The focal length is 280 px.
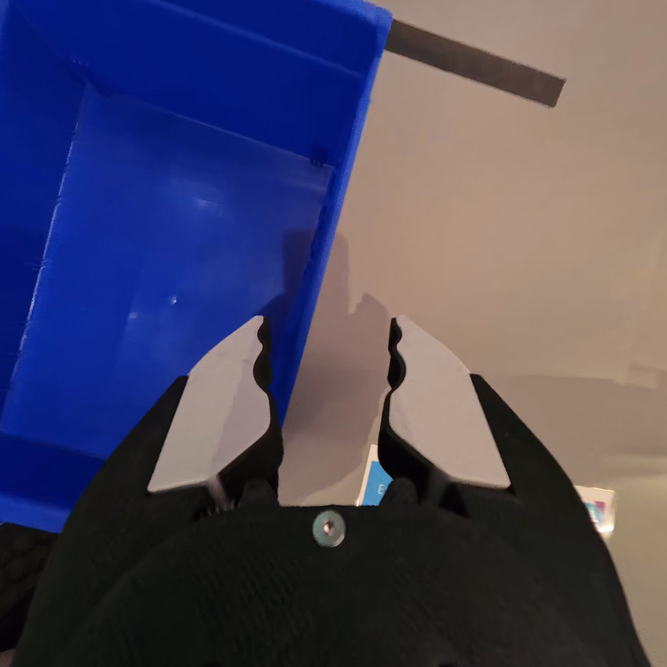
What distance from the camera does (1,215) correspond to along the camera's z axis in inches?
6.79

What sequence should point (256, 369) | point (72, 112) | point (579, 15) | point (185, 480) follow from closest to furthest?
point (185, 480)
point (256, 369)
point (72, 112)
point (579, 15)

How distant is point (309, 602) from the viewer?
1.65 inches

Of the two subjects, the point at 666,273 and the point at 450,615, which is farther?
the point at 666,273

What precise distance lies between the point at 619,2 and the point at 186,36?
33.3 centimetres

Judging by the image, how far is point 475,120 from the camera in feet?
0.72

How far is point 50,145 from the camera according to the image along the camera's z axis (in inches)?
7.36

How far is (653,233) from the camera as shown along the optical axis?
0.23 m

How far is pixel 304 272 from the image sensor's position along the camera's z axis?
8.25 inches

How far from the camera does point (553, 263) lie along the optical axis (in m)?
0.23

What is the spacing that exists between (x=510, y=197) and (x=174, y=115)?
0.861ft

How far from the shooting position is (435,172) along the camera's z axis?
0.22m

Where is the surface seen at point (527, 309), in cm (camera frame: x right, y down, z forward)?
(16.0, -2.0, 23.0)

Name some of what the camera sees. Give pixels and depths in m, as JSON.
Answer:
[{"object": "printed card", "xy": [375, 487], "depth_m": 0.229}, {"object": "black strip", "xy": [476, 65], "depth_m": 0.218}, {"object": "grey table", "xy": [505, 234], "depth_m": 0.227}, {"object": "blue bin", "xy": [162, 234], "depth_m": 0.206}]

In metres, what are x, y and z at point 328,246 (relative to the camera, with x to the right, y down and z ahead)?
(-0.002, -0.038, 0.122)

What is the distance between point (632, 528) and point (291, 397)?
1.077 ft

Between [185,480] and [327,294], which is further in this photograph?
[327,294]

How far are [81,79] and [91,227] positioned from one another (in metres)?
0.10
